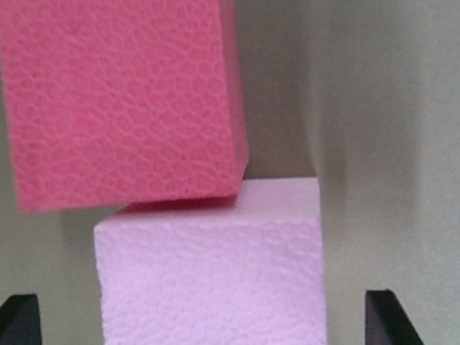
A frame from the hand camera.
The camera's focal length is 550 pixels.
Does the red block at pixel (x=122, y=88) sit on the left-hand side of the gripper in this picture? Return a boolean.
true
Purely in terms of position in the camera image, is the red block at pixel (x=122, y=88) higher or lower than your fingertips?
higher
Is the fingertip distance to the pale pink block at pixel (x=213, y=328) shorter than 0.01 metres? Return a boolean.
false
